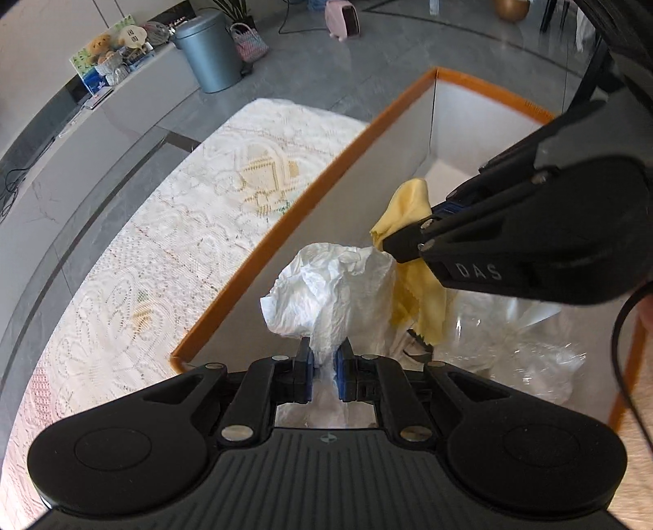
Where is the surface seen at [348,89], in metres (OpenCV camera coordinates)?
(0.081, -0.725, 1.028)

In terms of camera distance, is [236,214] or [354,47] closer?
[236,214]

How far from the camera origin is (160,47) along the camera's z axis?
1047mm

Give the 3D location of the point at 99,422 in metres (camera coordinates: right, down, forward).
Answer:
(-0.056, 0.036, 0.051)

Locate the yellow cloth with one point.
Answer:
(408,212)

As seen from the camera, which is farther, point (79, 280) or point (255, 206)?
point (79, 280)

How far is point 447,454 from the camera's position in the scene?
5.2 cm

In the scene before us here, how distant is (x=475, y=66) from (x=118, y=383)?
62.00 inches

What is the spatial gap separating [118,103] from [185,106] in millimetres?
361

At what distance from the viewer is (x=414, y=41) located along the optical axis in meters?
1.169

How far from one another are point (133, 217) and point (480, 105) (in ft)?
1.300

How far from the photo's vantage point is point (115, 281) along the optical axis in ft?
0.908

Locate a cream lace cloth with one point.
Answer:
[183, 228]

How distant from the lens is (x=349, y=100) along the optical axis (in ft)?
3.260

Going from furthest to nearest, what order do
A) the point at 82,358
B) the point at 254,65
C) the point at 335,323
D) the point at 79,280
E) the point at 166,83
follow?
the point at 254,65 > the point at 166,83 > the point at 79,280 > the point at 82,358 > the point at 335,323

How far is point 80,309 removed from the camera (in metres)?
0.272

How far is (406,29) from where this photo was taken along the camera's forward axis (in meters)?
1.253

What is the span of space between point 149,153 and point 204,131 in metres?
0.296

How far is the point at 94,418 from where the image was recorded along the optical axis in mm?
52
